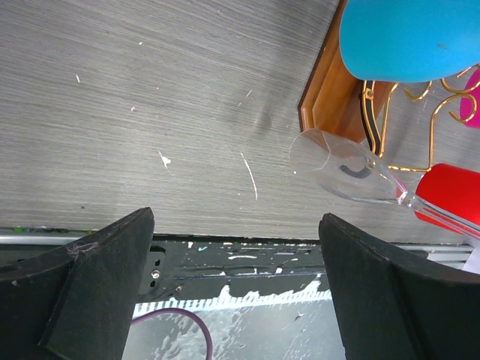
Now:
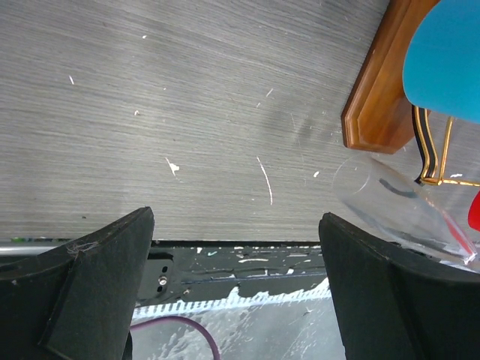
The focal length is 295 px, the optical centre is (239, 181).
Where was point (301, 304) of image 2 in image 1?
[292, 307]
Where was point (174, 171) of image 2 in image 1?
[166, 164]
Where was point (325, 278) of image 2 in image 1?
[314, 279]
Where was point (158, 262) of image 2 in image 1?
[151, 254]
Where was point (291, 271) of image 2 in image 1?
[279, 270]
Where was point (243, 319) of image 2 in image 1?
[235, 321]
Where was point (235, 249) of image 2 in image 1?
[224, 245]
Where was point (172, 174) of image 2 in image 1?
[164, 167]
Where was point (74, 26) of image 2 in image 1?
[82, 33]
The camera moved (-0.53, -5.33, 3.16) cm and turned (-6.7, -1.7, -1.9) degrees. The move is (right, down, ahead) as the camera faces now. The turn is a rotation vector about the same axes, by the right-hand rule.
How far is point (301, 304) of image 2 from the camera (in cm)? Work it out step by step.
In image 1: (292, 307)
Lens distortion: small
With the camera's turn undone = (292, 307) rotated by (6.7, 1.7, 1.9) degrees = (295, 270)
Shift in y = 270 - 304 = -34 px
Pixels from centre = 270 - 181 = 89 px
Depth = (focal length * move down - pixels from centre * move ahead) / shift = (295 * (-5.33) - 89 * 3.16) / (-34) = (-1572.35 - 281.24) / (-34) = -1853.59 / (-34) = 54.5 cm
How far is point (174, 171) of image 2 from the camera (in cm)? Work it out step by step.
In image 1: (166, 164)
Lens distortion: small
With the camera's turn undone = (166, 164) rotated by (6.7, 1.7, 1.9) degrees = (175, 127)
Shift in y = 127 - 171 = -44 px
Pixels from centre = 127 - 181 = -54 px
Depth = (focal length * move down - pixels from centre * move ahead) / shift = (295 * (-5.33) - (-54) * 3.16) / (-44) = (-1572.35 - (-170.64)) / (-44) = -1401.71 / (-44) = 31.9 cm
